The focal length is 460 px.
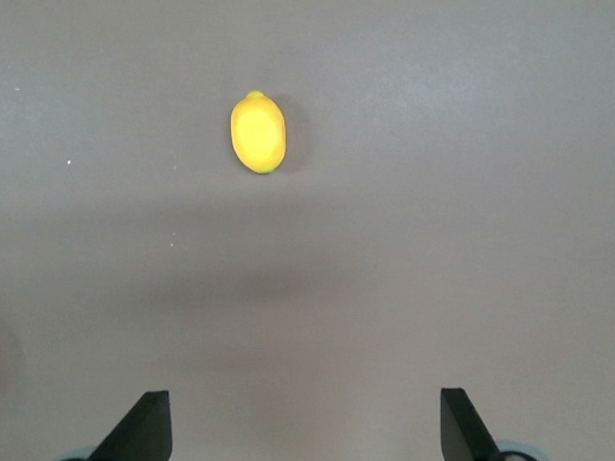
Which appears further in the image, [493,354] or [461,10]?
[493,354]

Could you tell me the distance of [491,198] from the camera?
1.787 ft

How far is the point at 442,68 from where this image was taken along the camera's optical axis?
520 mm

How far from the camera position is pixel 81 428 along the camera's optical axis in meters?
0.66

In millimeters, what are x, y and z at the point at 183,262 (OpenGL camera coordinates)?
(-157, -41, -593)

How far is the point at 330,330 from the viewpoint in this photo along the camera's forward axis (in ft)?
1.96

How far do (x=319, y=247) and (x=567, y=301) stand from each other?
0.32 metres

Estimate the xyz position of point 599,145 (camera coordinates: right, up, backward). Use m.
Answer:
(0.347, 0.102, -0.521)

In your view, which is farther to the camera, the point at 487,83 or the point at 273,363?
the point at 273,363

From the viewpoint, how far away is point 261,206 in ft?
1.87

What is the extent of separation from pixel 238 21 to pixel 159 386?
0.48m

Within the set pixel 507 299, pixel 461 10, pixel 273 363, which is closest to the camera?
pixel 461 10

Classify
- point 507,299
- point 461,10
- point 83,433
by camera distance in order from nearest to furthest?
1. point 461,10
2. point 507,299
3. point 83,433

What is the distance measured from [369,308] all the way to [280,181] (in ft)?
0.64

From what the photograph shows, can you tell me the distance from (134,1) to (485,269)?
0.52 meters

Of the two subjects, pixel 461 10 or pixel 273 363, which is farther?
pixel 273 363

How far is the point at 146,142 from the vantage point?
0.57 metres

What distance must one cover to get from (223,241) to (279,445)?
296 millimetres

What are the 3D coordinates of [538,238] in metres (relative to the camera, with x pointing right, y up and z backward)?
(0.286, -0.010, -0.549)

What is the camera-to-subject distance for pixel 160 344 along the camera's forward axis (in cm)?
61.8

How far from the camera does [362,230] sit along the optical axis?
0.57 metres

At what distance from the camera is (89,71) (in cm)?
55.4

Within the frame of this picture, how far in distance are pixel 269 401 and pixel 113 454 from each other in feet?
1.76
